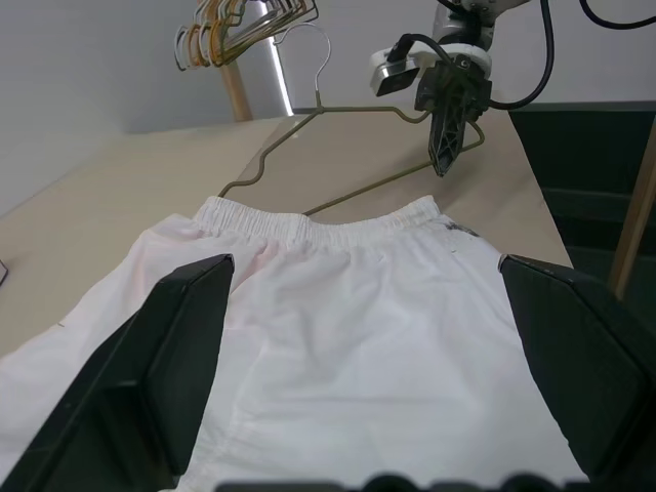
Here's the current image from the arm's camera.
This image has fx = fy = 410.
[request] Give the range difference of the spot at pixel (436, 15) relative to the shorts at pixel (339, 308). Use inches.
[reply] by 2.3 inches
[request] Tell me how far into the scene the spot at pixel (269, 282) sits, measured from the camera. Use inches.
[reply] Estimated at 13.9 inches.
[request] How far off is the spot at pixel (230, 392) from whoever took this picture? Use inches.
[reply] Estimated at 10.6 inches.
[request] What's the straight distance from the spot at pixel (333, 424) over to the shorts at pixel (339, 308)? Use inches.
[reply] ~3.8 inches
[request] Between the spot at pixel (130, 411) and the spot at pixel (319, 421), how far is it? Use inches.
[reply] About 7.9 inches apart.
